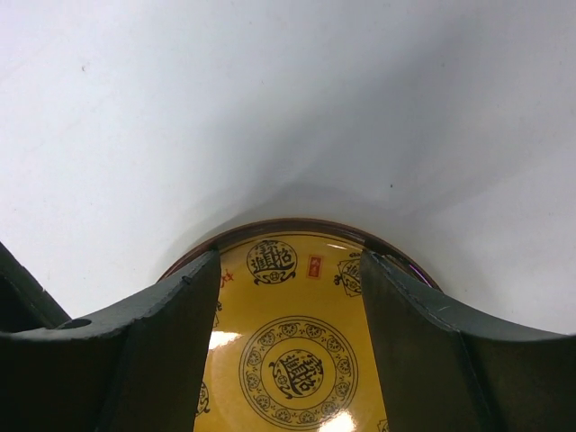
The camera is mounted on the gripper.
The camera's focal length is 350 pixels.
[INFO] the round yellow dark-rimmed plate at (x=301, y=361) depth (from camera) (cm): 14.8
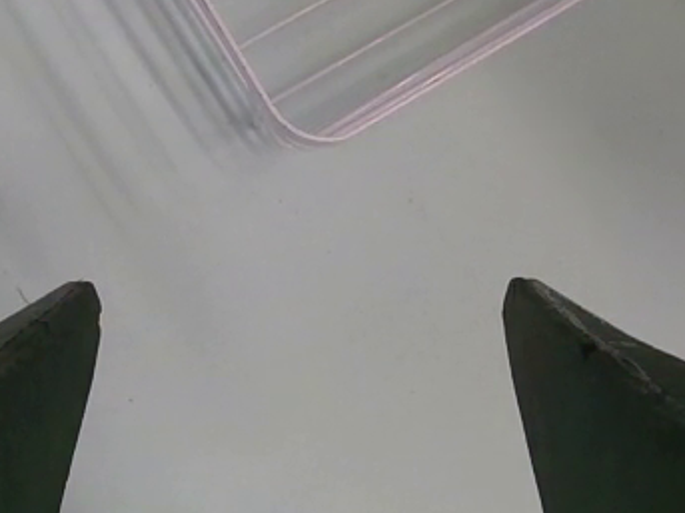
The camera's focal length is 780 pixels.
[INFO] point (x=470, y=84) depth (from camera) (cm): 39.4
